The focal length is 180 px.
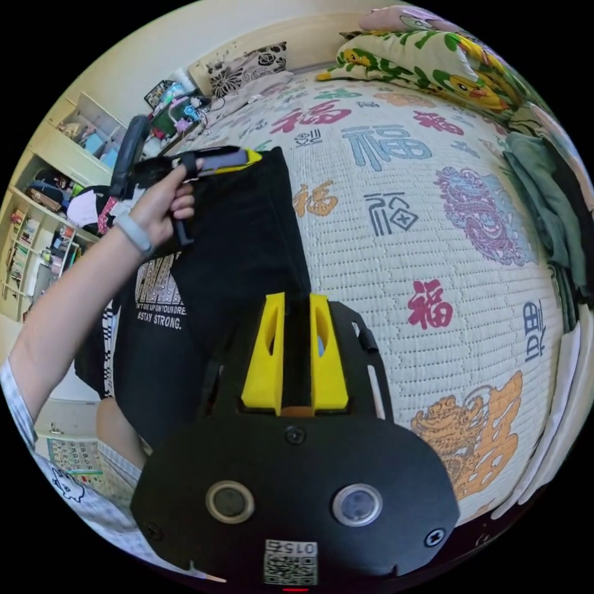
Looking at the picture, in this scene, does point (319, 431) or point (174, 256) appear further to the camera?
point (174, 256)

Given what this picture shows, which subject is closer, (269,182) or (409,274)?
(409,274)

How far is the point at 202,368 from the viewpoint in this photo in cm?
21.4

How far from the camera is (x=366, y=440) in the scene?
4.1 centimetres

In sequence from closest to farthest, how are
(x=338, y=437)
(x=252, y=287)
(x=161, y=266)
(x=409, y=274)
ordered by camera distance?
(x=338, y=437) → (x=409, y=274) → (x=252, y=287) → (x=161, y=266)

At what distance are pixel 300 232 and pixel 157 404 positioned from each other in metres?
0.40

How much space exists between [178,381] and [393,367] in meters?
0.30

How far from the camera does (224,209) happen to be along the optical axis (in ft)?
0.88

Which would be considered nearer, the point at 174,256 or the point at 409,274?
the point at 409,274

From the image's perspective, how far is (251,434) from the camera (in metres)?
0.04

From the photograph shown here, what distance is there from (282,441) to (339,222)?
213 mm

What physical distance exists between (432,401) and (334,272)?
0.17 meters

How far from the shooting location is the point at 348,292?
0.574 feet

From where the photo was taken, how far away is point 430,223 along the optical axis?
0.519 feet

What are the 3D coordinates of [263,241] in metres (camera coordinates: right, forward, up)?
(-0.045, 0.225, 0.075)

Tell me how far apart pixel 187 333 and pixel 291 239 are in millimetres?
210

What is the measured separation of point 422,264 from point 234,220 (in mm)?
266

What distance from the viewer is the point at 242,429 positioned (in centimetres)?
4.4

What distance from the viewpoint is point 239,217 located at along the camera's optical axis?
251mm

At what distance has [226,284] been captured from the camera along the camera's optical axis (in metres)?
0.23

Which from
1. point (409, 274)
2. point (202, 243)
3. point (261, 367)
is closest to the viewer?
point (261, 367)

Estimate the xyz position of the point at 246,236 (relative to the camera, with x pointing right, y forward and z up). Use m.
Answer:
(-0.073, 0.237, 0.087)

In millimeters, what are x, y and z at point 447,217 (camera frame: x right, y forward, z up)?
(181, 152, 96)
